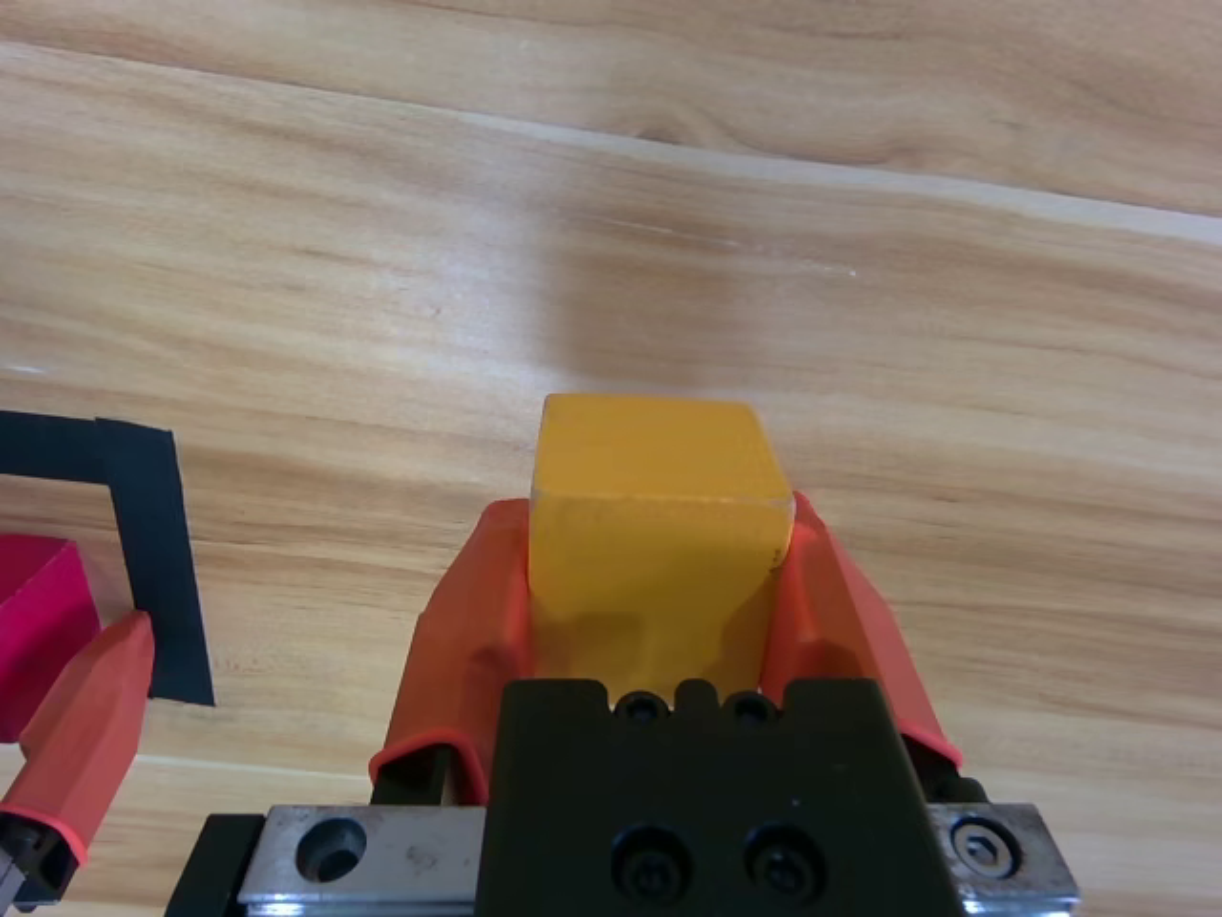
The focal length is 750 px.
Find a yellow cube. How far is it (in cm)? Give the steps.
Location: (659, 495)
Endpoints: (529, 547), (785, 547)
Span in pixels = 785 - 529 = 256 px
Real span ~ 4.0 cm
Distance from the camera = focal length * real span / span in pixels = 750 * 4.0 / 256 = 11.7 cm
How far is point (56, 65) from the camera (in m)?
0.156
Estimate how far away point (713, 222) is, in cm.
17.1
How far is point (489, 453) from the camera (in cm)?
20.0
